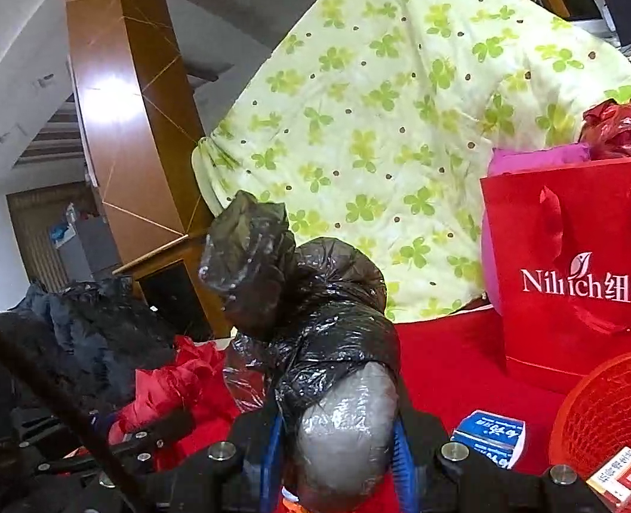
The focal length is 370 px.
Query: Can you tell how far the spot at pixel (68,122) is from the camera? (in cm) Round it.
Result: 327 cm
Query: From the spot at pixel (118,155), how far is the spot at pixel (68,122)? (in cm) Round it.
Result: 306 cm
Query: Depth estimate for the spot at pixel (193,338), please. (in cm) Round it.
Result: 134 cm
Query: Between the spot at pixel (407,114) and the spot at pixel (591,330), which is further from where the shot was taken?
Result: The spot at pixel (407,114)
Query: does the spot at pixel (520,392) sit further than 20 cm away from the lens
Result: Yes
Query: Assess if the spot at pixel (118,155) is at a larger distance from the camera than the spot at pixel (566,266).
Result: Yes
